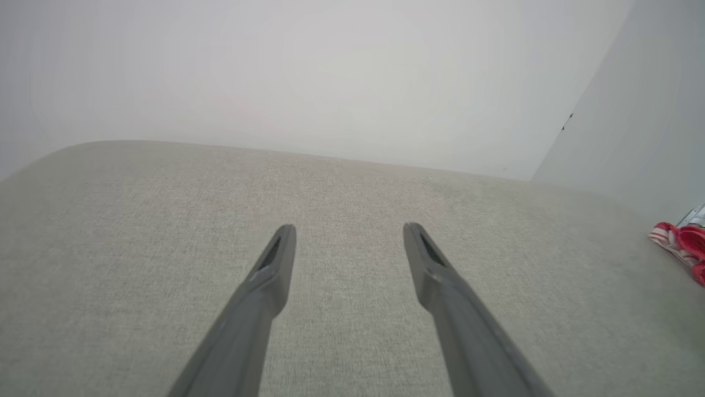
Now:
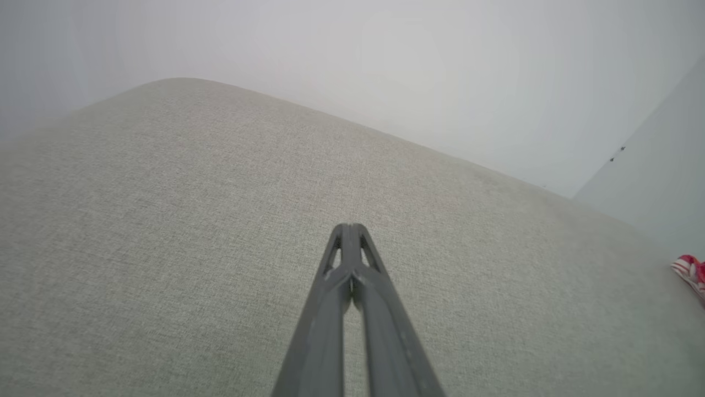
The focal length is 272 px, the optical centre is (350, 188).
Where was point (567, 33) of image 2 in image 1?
[496, 14]
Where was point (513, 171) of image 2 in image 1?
[472, 161]
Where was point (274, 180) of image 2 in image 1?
[182, 282]
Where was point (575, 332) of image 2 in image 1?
[584, 379]
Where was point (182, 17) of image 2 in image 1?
[64, 71]
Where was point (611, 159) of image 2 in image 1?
[562, 128]
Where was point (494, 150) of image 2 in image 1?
[449, 145]
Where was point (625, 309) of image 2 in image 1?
[625, 319]
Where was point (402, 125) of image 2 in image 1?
[349, 141]
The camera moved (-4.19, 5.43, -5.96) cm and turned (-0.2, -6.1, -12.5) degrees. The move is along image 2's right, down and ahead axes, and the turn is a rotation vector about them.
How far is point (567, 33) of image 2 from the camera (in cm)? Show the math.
Match in image 1: (496, 14)
Lens distortion: too large to triangulate
Depth by eye: about 55.0 cm
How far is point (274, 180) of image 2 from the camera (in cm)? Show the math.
Match in image 1: (182, 282)
Lens distortion: small
With the camera's turn undone = (182, 282) rotated by (0.2, 6.1, 12.5) degrees = (205, 242)
Parallax in x = 205 - 274 = -69 px
Pixels from centre = 205 - 350 = -145 px
Depth = (focal length * move right - pixels from centre * move ahead) / parallax = (272 * (-4.19) - (-145) * (-5.96)) / (-69) = (-1139.68 - 864.2) / (-69) = -2003.88 / (-69) = 29.0 cm
